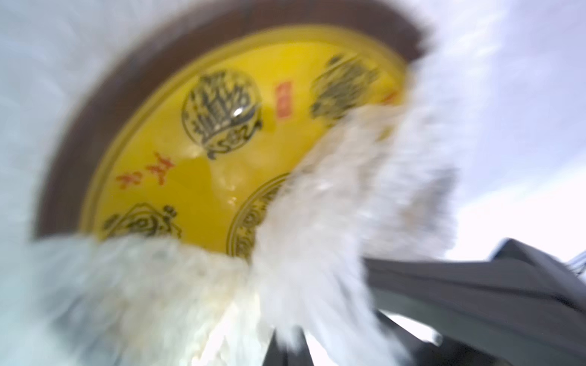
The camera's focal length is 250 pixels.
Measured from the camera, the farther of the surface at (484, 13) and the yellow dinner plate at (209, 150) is the surface at (484, 13).
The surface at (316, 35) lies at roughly 8.0 cm from the camera.
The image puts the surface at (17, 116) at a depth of 5.9 cm.
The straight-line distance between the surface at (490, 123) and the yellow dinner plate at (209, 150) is 14.3 cm.
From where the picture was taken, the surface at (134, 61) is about 6.4 cm away.
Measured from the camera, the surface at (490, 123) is 13.6 cm away.
